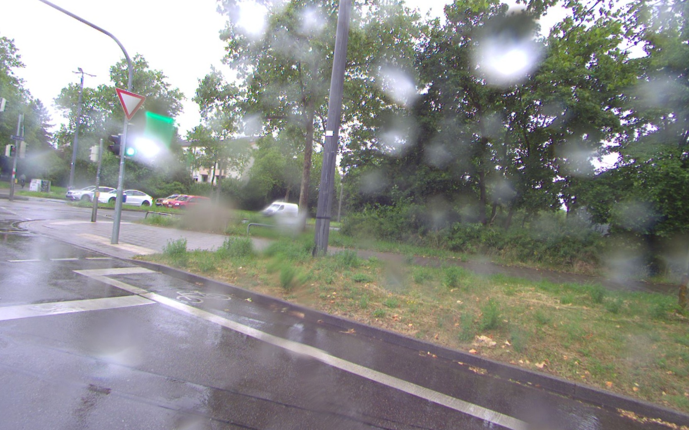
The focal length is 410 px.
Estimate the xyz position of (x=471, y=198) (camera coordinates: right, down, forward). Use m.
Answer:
(5.57, -0.70, 17.97)

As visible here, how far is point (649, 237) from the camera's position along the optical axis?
13.3 metres

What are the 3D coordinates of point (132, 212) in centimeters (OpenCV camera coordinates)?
(-1378, -18, 2643)

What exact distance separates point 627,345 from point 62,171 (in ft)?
247

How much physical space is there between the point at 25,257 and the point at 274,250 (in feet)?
16.1

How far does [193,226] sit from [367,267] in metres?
10.7

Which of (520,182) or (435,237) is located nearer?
(435,237)

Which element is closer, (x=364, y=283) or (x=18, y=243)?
(x=364, y=283)

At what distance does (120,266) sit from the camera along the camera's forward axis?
8.03m

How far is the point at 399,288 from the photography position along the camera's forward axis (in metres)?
7.49

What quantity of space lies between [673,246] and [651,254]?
0.60 meters

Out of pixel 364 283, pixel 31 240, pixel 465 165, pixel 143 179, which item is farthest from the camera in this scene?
pixel 143 179

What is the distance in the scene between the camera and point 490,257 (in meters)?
14.5

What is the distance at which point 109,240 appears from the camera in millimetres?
11443

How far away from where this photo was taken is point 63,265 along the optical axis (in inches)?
296

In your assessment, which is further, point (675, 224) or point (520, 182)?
point (520, 182)

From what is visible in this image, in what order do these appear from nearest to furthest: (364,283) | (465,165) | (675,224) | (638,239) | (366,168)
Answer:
(364,283) < (675,224) < (638,239) < (465,165) < (366,168)

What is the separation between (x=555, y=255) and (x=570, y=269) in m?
0.69

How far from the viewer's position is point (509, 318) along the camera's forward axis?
623 centimetres

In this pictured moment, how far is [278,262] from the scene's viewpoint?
340 inches

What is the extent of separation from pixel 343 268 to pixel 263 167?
54406mm

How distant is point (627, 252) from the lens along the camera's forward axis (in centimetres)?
1305

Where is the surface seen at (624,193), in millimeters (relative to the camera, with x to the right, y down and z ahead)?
(9372, -706, 13806)
